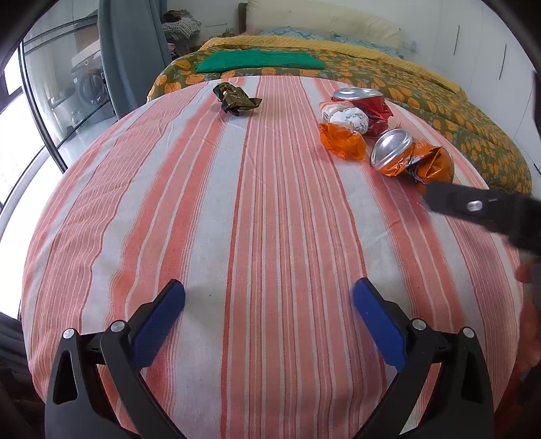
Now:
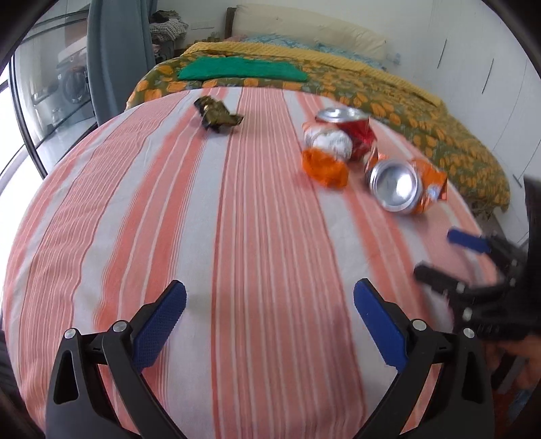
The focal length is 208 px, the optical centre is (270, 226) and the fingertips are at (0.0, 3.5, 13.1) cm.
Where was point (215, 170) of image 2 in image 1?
[235, 148]
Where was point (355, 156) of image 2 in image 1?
[372, 132]
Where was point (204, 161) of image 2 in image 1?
[225, 140]
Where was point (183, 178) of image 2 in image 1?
[204, 156]
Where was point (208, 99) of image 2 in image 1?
[226, 84]
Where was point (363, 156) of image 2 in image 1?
[381, 131]
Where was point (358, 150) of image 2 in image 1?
[375, 126]
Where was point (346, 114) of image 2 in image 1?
[361, 92]
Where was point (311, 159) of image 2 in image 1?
[327, 132]
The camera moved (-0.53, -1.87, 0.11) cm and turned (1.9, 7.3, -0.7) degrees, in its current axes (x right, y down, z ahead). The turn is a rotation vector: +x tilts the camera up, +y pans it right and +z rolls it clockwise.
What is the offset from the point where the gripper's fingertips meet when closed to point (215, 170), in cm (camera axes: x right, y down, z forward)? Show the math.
Match in image 1: (235, 148)
Lens distortion: too large to triangulate
Depth by eye ≈ 18.9 cm
Right of the camera ≈ -5.3 cm
Down from the camera ≈ -5.3 cm
Offset = (right, down, depth) - fingertips = (-5.3, -5.3, 18.9) - (0.0, 3.5, 13.1) = (-5.3, -8.8, 5.8) cm
Between the fingers? no
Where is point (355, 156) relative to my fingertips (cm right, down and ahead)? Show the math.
Match in image 1: (372, 132)
Lens distortion: too large to triangulate
Depth by eye ≈ 22.6 cm
Right of the camera ≈ 10.3 cm
Down from the camera ≈ -8.4 cm
Offset = (right, down, depth) - fingertips = (10.3, -8.4, 22.6) - (0.0, 3.5, 13.1) = (10.3, -11.9, 9.5) cm
Between the fingers? no
